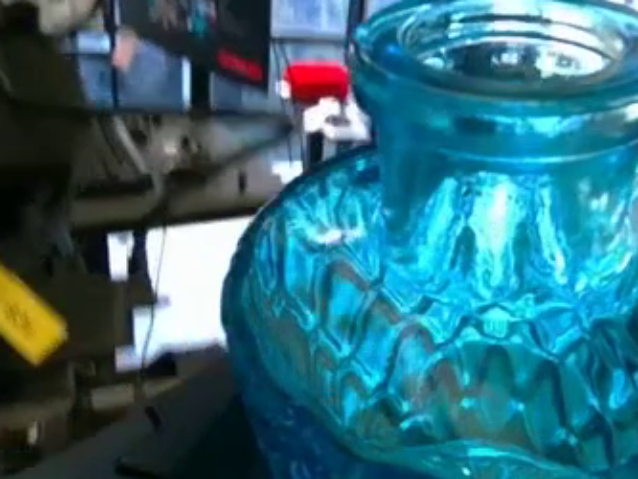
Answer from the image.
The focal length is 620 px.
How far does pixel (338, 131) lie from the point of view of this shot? 243.4 centimetres from the camera.
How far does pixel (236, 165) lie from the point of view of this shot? 124.5 centimetres from the camera.
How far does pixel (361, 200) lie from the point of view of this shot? 8.1 centimetres from the camera.
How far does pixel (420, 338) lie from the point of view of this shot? 6.7 centimetres from the camera.
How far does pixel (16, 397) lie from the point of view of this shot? 28.2 centimetres from the camera.
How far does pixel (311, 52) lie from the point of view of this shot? 383.6 centimetres from the camera.
